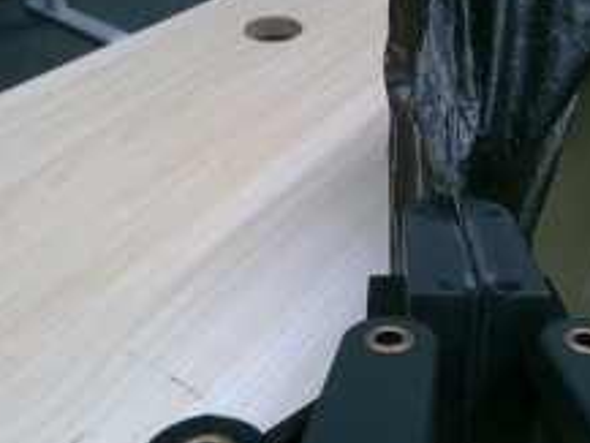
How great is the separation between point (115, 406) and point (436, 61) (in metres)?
0.210

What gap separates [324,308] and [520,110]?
19.9cm

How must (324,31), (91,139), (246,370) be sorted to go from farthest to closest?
(324,31)
(91,139)
(246,370)

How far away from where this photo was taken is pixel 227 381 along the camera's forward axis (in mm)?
264

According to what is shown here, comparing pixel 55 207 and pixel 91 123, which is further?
pixel 91 123

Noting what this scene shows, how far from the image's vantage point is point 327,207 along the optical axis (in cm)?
34.1

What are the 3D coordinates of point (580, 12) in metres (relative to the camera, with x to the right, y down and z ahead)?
(0.046, -0.034, 0.089)

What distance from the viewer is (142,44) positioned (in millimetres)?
497

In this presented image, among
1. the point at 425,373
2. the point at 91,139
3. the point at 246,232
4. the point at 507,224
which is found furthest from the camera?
the point at 91,139

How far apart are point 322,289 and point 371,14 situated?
32.0 cm

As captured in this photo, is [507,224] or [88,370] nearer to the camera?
[507,224]

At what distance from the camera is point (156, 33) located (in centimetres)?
51.0

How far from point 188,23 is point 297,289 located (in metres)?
0.316

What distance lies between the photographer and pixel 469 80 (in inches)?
4.19

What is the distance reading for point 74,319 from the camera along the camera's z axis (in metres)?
0.297

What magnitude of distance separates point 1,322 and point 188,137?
15.6cm

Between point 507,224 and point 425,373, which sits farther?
point 507,224

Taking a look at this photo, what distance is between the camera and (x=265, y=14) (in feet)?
1.737

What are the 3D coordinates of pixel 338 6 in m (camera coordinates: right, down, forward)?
(0.041, -0.197, 0.537)

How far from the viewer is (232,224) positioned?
336 millimetres

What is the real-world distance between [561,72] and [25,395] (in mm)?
254

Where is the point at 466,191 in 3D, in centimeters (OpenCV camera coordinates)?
(3.3, -0.6, 11.1)

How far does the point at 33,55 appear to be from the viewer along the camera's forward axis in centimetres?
193.6
